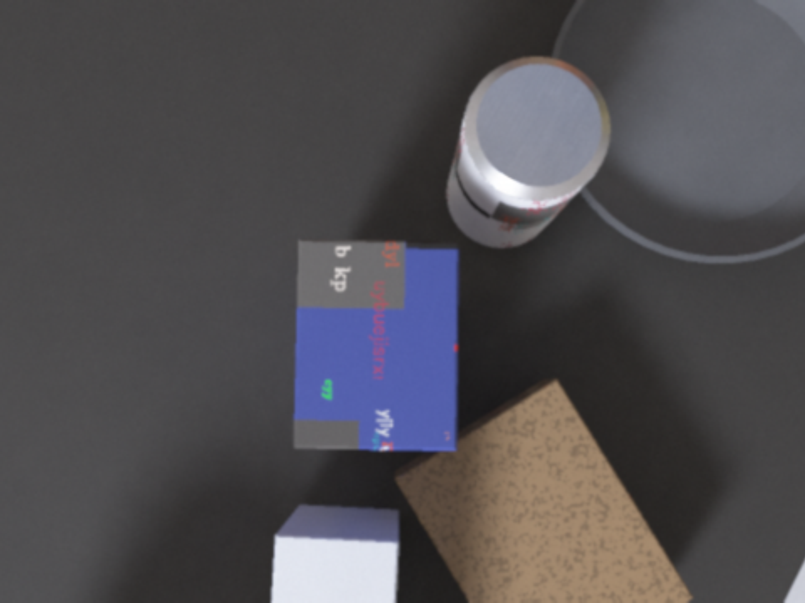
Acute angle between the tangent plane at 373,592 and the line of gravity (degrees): 90 degrees
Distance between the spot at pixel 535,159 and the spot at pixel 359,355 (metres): 0.09 meters
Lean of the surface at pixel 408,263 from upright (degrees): 90 degrees
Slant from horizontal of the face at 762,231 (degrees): 31 degrees
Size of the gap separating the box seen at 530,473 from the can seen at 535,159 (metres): 0.07 meters
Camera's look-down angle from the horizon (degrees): 85 degrees
